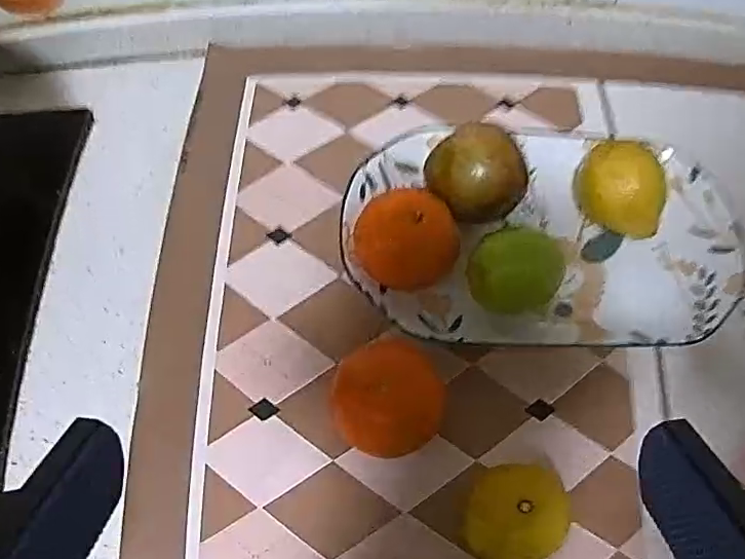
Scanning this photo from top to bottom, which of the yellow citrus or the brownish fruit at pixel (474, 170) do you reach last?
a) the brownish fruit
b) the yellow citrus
b)
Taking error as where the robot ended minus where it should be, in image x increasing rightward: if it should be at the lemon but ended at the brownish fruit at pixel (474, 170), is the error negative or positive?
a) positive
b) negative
b)
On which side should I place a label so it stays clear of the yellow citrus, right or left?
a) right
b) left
b)
